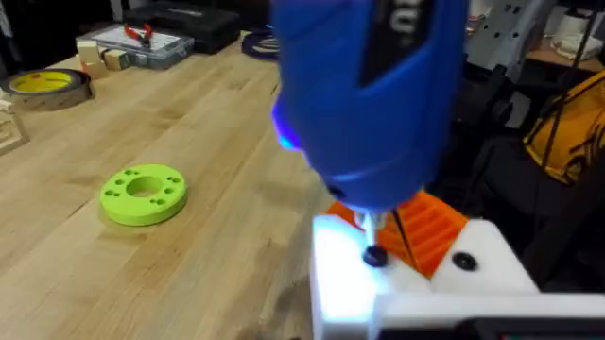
### How far is the spot at pixel 264,231 located from the spot at pixel 455,181?
[a] 10.4 inches
[b] 5.8 inches
a

### How far is the spot at pixel 229,185 located from the spot at pixel 181,72?
[a] 23.0 inches
[b] 36.5 inches
[c] 9.2 inches
[d] 14.6 inches
d

### How far is the spot at pixel 22,211 located from the spot at pixel 156,268?
[a] 4.5 inches
[b] 9.9 inches
[c] 6.7 inches
c

### Which object has the greater depth, the spot at pixel 455,181 or the spot at pixel 156,268?
[a] the spot at pixel 455,181
[b] the spot at pixel 156,268
a

### What depth does the camera see the spot at pixel 181,72 at?
[a] 6.7 inches
[b] 13.5 inches
[c] 27.0 inches
[d] 3.4 inches
c

### Please tell me the depth of the spot at pixel 229,185 as seen from the camera.
[a] 3.5 inches
[b] 16.8 inches
[c] 7.7 inches
[d] 1.6 inches
b

